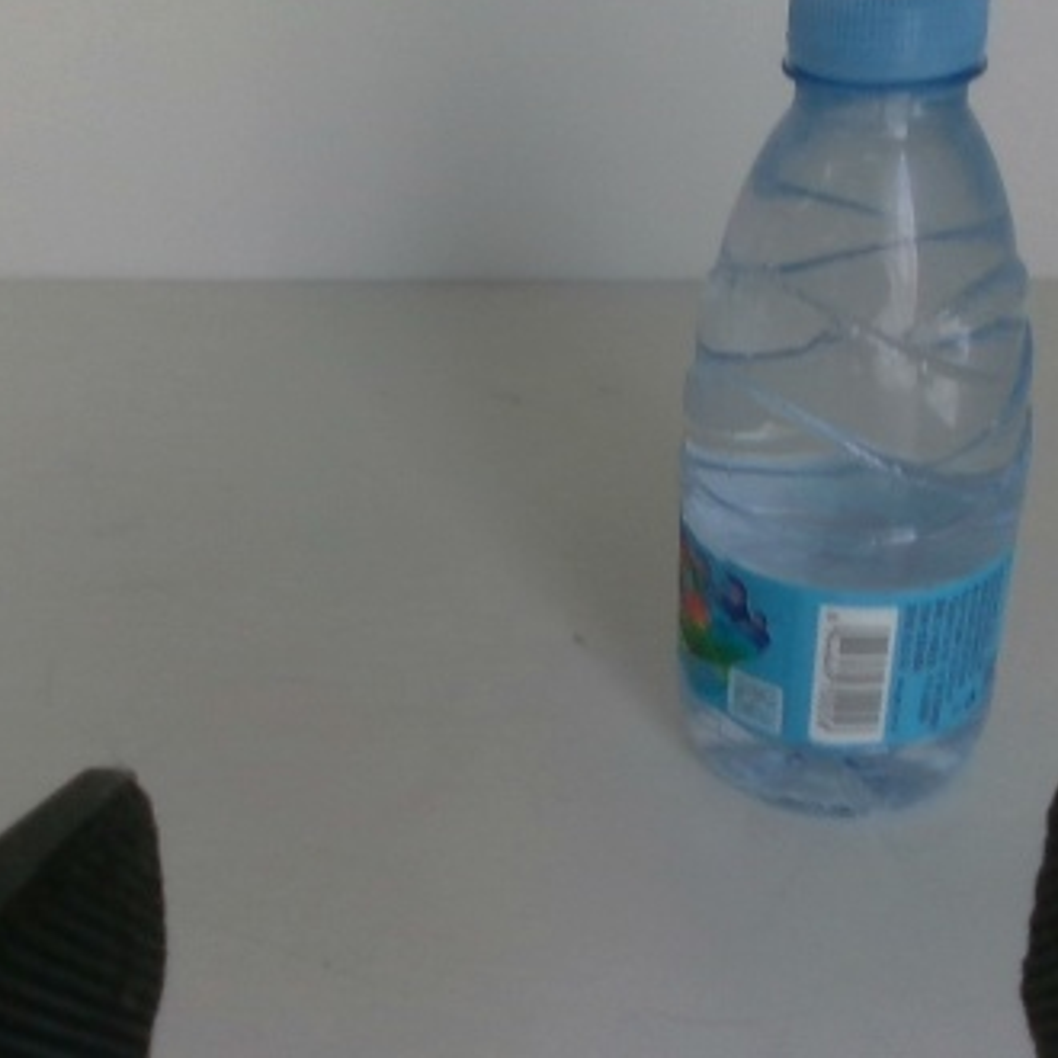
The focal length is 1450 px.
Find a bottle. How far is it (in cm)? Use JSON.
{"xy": [857, 389], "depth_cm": 25.0}
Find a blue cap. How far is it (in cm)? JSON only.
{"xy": [886, 11], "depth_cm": 21.9}
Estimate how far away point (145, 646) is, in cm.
36.6
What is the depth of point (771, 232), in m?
0.250
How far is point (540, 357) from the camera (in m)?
0.499
